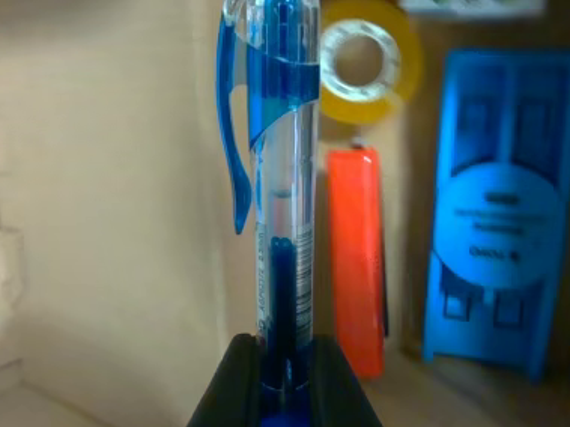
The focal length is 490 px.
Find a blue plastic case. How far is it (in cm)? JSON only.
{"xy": [515, 99], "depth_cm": 19.7}
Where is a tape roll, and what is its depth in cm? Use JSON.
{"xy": [357, 17], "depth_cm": 20.8}
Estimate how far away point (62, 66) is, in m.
0.179
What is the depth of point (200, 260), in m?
0.168
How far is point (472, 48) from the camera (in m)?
0.213
